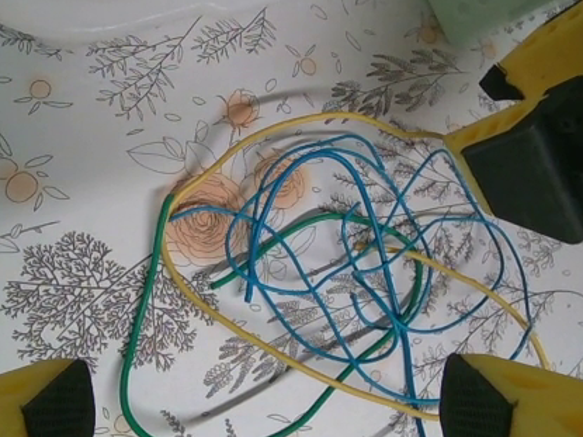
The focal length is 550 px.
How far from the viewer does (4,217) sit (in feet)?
0.68

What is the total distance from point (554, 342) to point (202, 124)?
0.782ft

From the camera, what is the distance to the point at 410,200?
299 mm

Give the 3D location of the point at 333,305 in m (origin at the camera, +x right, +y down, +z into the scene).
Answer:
(0.020, 0.041, 0.268)

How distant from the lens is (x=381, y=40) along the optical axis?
1.007ft

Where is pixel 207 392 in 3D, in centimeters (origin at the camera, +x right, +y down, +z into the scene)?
(-3.6, 7.3, 23.4)

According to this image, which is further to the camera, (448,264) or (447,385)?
(448,264)

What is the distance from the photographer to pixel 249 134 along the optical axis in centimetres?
26.1

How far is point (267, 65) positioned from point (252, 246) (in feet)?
0.30

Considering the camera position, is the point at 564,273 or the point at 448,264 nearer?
the point at 448,264

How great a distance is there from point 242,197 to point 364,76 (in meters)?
0.10

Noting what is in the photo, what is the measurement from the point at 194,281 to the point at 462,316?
5.91 inches

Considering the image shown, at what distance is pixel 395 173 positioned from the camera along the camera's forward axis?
297 millimetres

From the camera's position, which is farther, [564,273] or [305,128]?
[564,273]

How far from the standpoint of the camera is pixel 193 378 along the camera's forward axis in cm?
23.2

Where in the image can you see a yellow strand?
[281, 356]

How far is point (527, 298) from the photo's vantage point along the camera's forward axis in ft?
1.07

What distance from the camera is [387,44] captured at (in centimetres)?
30.9
